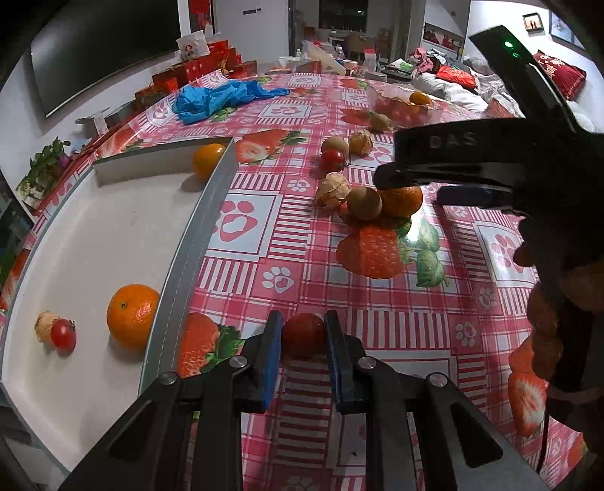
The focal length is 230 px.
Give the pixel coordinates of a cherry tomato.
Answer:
(303, 333)

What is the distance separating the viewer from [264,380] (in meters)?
0.07

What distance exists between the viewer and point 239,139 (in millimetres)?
257

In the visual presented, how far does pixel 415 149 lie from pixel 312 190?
11.5 cm

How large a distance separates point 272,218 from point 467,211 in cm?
18.9

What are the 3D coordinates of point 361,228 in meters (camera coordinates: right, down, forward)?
(0.043, -0.023, 0.171)

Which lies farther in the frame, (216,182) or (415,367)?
(216,182)

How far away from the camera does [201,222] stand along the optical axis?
0.466 feet

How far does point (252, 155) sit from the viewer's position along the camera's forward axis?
9.16 inches

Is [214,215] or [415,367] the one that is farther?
[214,215]

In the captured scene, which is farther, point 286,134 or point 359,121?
point 359,121

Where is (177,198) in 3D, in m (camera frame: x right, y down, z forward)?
(-0.115, -0.055, 0.187)

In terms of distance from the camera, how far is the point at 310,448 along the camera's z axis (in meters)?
0.09

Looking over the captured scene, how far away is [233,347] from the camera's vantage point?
120 mm

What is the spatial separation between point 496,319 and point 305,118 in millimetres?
330

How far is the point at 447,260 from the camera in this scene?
0.15m

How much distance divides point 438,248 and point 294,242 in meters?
0.11

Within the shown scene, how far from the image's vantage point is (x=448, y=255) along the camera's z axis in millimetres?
158
